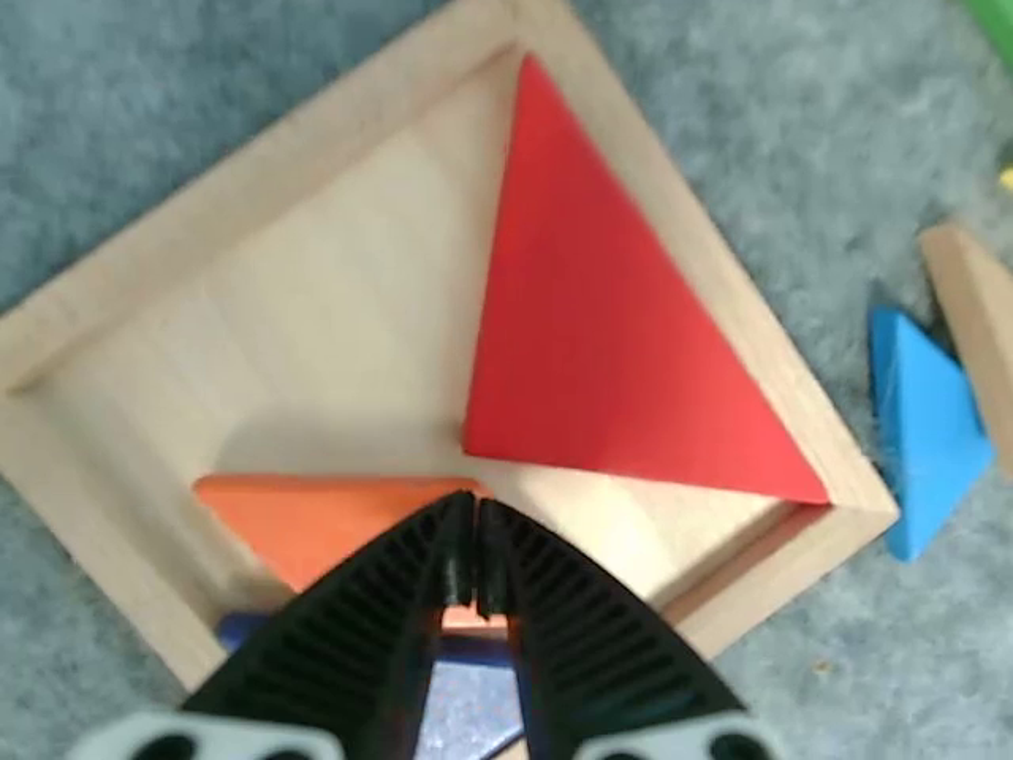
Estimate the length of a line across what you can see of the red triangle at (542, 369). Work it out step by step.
True span: about 4.5 cm
Opposite edges: (466, 422), (679, 277)
Apparent span = sqrt((679 - 466)^2 + (422 - 277)^2) = 258 px
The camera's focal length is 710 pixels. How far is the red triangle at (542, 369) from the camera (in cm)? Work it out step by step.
Distance from the camera = focal length * true span / apparent span = 710 * 4.5 / 258 = 12.4 cm
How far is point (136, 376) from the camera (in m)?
0.122
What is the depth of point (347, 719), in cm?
7.7
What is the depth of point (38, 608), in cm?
12.7
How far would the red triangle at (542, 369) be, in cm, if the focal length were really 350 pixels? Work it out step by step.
Distance from the camera = focal length * true span / apparent span = 350 * 4.5 / 258 = 6.1 cm
